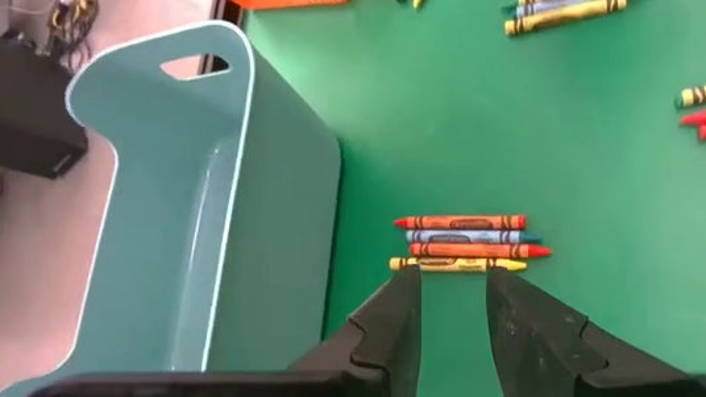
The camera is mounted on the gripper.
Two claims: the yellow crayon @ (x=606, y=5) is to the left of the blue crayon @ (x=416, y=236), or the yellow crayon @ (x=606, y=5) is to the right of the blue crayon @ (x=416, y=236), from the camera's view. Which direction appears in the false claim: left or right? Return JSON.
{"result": "left"}
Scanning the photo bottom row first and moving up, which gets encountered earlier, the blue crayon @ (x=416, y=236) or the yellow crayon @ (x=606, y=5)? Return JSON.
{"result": "the blue crayon"}
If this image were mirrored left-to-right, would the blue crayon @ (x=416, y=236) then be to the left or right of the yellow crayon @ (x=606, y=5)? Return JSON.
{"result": "right"}
